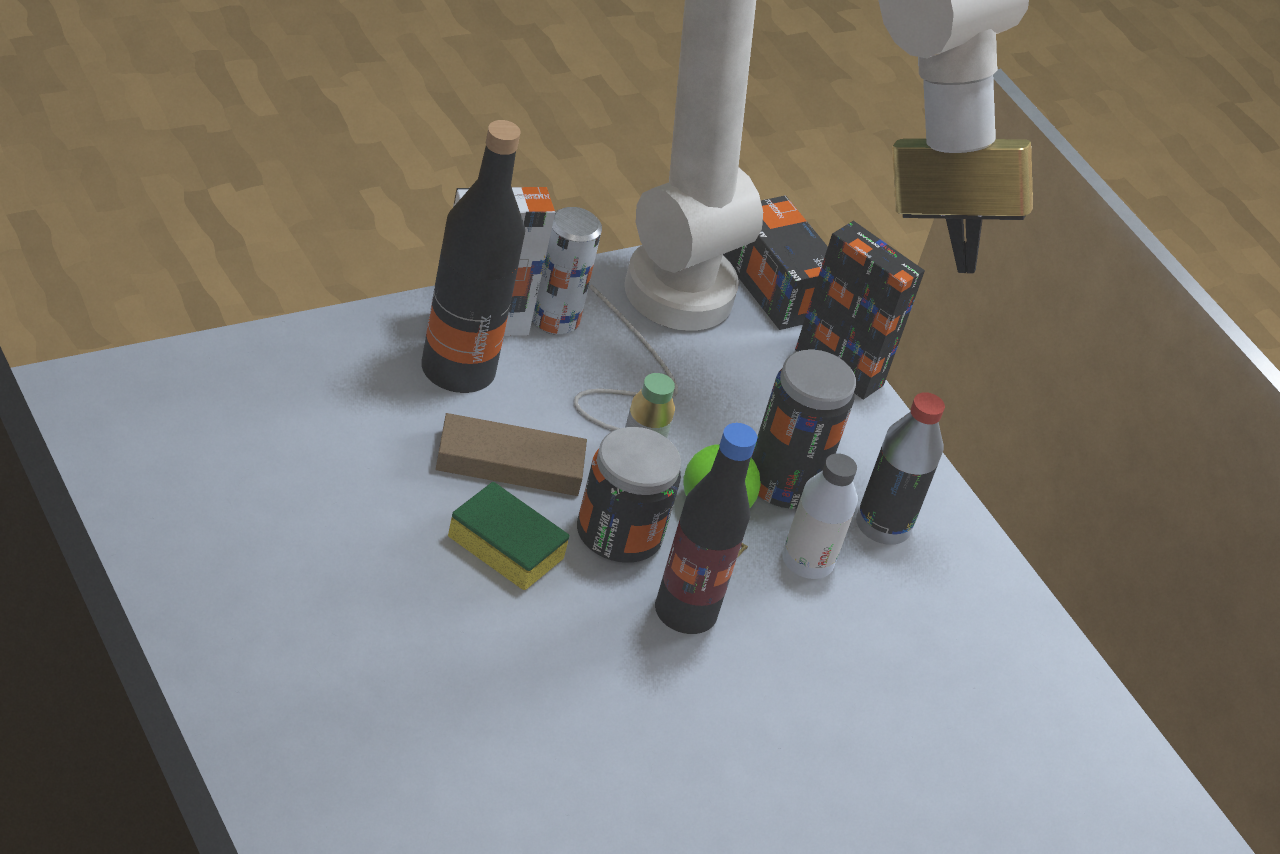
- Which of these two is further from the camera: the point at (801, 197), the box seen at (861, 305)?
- The point at (801, 197).
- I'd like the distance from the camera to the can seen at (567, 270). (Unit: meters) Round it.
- Around 2.4 metres.
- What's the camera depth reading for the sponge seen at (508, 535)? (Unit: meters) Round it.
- Around 2.3 metres.
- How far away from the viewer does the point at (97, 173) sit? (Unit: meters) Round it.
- Around 3.7 metres.
